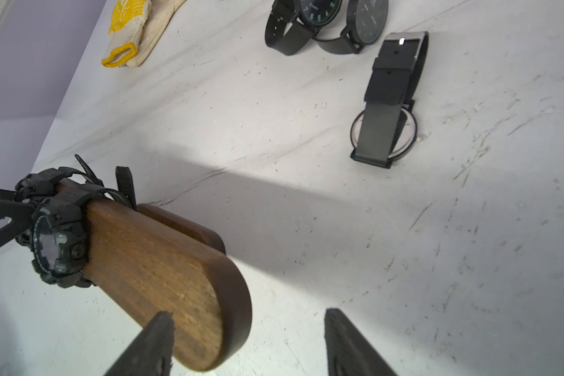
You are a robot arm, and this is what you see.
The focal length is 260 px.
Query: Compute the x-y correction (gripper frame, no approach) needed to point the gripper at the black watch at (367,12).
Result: 8.6 cm to the right, then 10.5 cm up.
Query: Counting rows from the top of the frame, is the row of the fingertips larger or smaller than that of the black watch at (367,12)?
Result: Larger.
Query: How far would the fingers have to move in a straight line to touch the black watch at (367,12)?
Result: 20.4 cm.
